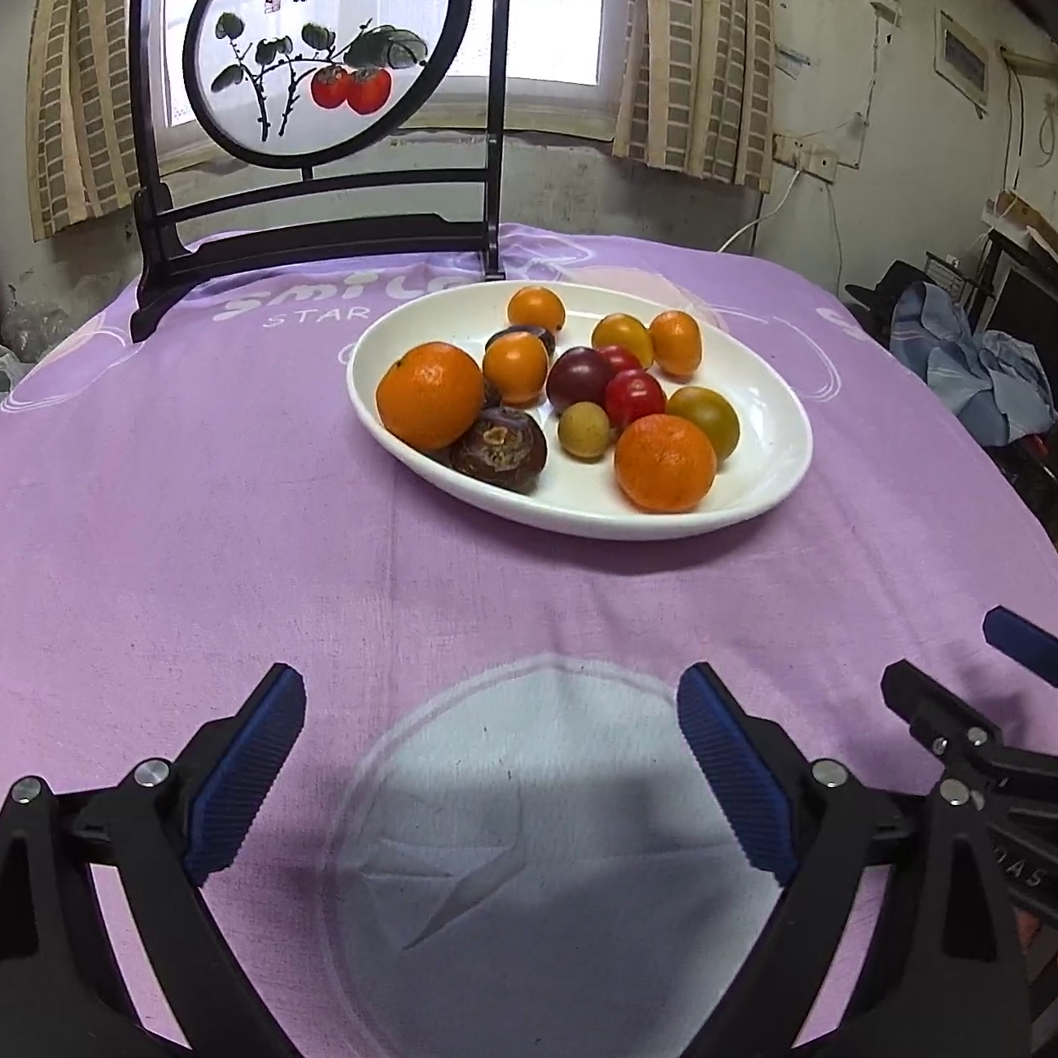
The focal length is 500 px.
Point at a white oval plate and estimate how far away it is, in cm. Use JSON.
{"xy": [767, 497], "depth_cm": 18.1}
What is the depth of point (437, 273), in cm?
41.5
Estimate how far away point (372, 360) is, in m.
0.257
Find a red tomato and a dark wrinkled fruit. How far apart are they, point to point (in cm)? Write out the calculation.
Red tomato: at (633, 398), depth: about 21.4 cm
Dark wrinkled fruit: at (500, 448), depth: about 20.3 cm
Gap across the image: about 6.6 cm
Depth gap = 21.4 - 20.3 = 1.1 cm
Straight-line distance = sqrt(gap across the image^2 + depth gap^2) = sqrt(6.6^2 + 1.1^2) = 6.7 cm
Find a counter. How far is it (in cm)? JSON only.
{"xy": [254, 527], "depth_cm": 20.5}
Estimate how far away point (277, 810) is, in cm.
12.9
